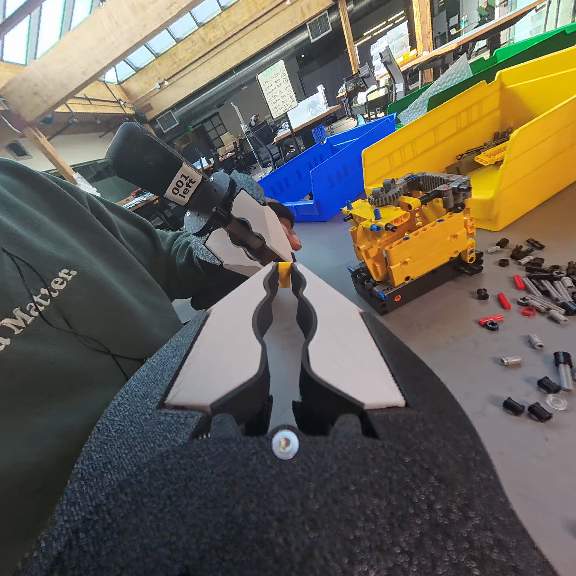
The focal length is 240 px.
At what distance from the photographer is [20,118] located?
13.745ft

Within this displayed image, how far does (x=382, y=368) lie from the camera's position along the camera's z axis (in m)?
0.073

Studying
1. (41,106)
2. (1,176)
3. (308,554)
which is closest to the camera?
(308,554)

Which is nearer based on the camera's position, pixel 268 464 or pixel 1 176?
pixel 268 464

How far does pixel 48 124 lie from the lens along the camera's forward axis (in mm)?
4856

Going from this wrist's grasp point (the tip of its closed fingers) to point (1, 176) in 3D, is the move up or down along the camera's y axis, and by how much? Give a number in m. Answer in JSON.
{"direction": "up", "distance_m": 0.108}

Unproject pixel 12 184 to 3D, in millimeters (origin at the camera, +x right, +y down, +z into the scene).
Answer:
(-305, -114, 267)

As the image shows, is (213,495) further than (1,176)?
No

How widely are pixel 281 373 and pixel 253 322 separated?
0.167 m

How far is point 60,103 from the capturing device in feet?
13.666

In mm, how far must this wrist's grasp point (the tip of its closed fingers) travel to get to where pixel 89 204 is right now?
345

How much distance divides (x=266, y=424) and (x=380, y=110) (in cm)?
332.0

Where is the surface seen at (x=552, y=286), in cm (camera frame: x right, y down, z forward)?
(21.0, -0.2, 19.1)

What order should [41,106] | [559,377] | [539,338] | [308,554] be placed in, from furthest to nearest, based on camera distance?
[41,106] > [539,338] > [559,377] > [308,554]

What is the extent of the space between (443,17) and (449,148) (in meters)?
6.964

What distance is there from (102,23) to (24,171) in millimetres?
5682

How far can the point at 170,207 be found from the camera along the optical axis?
327.7cm

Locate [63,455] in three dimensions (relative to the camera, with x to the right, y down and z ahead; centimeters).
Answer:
(-17.3, 12.9, 18.6)

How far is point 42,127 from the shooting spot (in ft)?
15.810

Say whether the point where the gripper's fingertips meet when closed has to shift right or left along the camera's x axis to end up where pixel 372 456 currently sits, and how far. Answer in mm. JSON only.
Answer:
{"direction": "right", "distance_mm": 17}

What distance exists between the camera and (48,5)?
3898 mm

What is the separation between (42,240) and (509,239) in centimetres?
48.0

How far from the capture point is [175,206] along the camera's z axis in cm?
329.0

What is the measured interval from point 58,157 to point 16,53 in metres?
1.662

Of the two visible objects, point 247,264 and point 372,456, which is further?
point 247,264

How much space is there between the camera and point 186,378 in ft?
0.228

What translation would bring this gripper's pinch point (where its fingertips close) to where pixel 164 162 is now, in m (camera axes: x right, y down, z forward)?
(-0.111, -0.099, 0.065)
